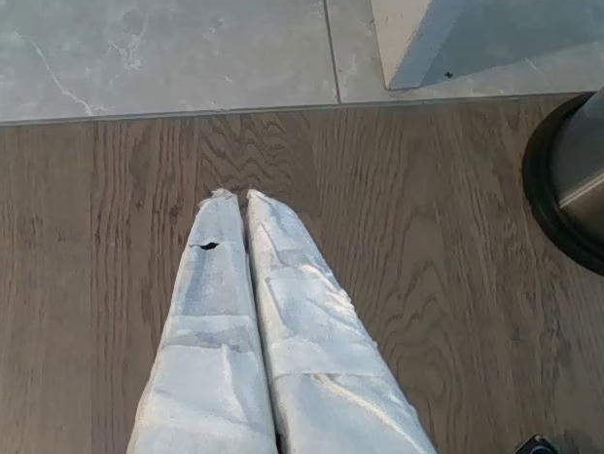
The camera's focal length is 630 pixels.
> From the camera, how far is point column 53, row 291?
Maybe 65.2 cm.
> What's the distance from my viewpoint to point column 515, row 371?
About 70.6 cm.
> dist point column 566, row 283 to point column 207, row 54?
About 49.2 cm, straight-line.
> What's the z-distance of point column 566, row 283 from the camera?
Its depth is about 75.0 cm.
